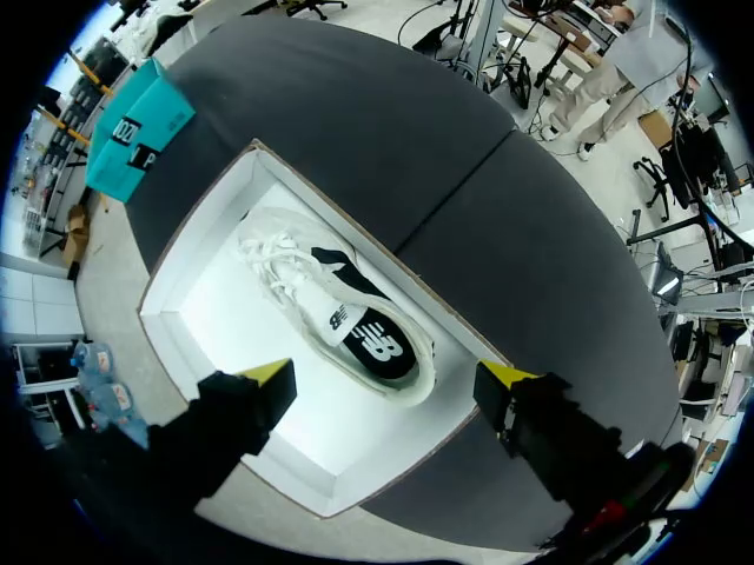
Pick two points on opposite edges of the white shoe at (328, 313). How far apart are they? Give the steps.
Actual size ≈ 8.3 cm
Edges: (303, 336), (367, 279)
Apparent size = √((367 - 303)² + (336 - 279)²) = 86 px
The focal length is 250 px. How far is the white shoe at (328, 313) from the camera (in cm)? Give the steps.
Distance from the camera = focal length × actual size / apparent size = 250 × 8.3 / 86 = 24.1 cm
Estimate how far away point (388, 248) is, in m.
0.321
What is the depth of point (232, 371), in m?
0.302
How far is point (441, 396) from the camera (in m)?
0.281
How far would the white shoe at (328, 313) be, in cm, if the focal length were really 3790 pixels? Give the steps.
Distance from the camera = focal length × actual size / apparent size = 3790 × 8.3 / 86 = 365.8 cm
